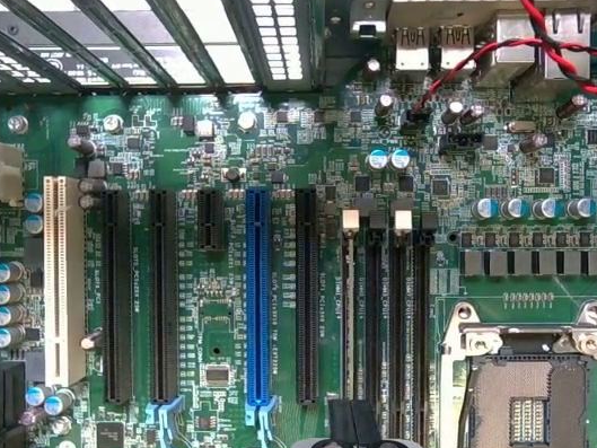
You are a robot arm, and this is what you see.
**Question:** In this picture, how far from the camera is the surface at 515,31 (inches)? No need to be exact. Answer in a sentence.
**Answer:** In this image, the depth of the surface at 515,31 is roughly 6 in.

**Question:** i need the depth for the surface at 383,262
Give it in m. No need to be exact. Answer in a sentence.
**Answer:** The range from the camera to the surface at 383,262 is 0.19 m.

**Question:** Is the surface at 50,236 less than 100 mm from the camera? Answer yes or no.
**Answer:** No.

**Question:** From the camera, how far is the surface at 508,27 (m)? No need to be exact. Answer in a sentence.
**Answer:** In this image, the depth of the surface at 508,27 is roughly 0.16 m.

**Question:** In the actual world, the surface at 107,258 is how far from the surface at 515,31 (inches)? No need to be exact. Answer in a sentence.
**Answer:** distance from the surface at 107,258 to the surface at 515,31 is roughly 7 in

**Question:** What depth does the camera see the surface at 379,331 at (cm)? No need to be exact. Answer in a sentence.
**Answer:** Relative to the camera, the surface at 379,331 sits at a depth of 19 cm.

